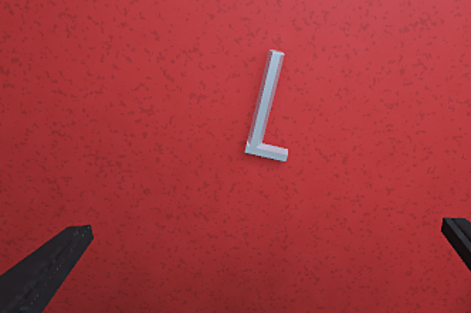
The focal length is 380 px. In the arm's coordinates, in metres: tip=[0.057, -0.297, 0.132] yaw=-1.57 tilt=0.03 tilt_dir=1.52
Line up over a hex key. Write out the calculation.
Hex key: at (264, 111)
Going straight down, the gripper lands at: (272, 124)
Error right in the image ≈ -0.004 m
Error up in the image ≈ 0.009 m
Image right, in the arm's axes = (cos(yaw), sin(yaw)) = (cos(-1.57), sin(-1.57)) = (0.001, -1.000)
Image up, in the arm's axes = (-sin(yaw), cos(yaw)) = (1.000, 0.001)
Move = error right * image right + error up * image up = -0.004 * (0.001, -1.000) + 0.009 * (1.000, 0.001) = (0.009, 0.004) m
Target = tip + move = (0.057, -0.297) + (0.009, 0.004) = (0.066, -0.293) m
Distance to move = sqrt(0.009^2 + 0.004^2) = 0.010 m
Lined up to begin with (within 0.02 m)? 0.010 < 0.02, so yes
